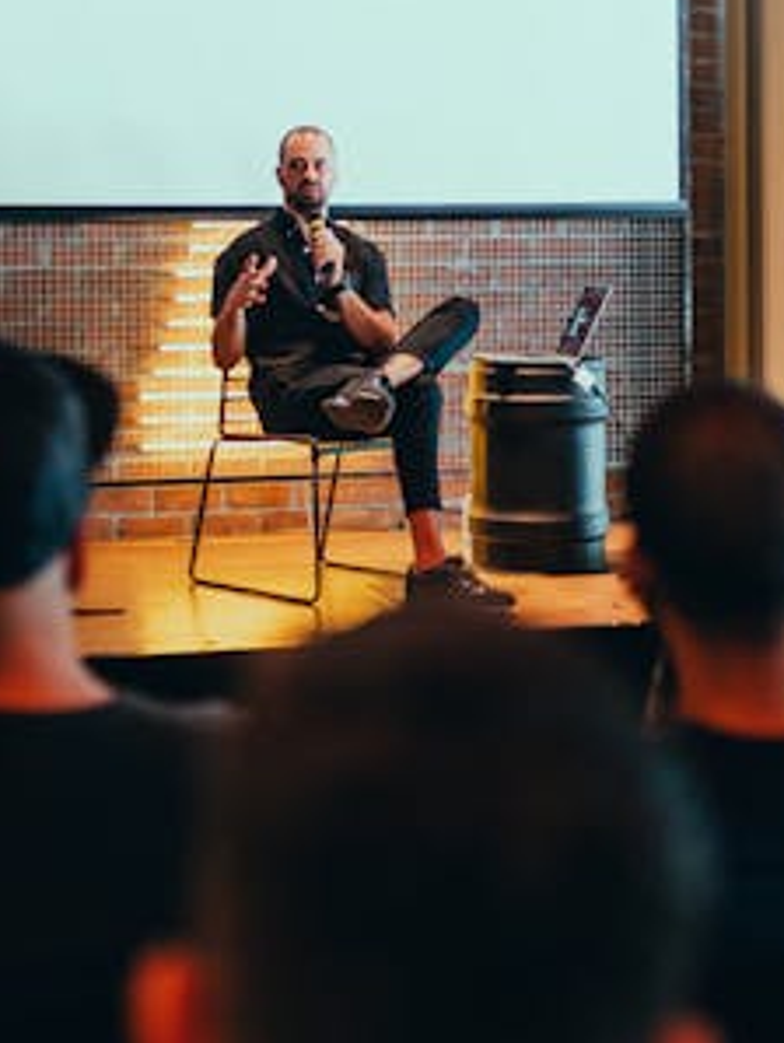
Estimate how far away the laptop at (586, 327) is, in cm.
557.0
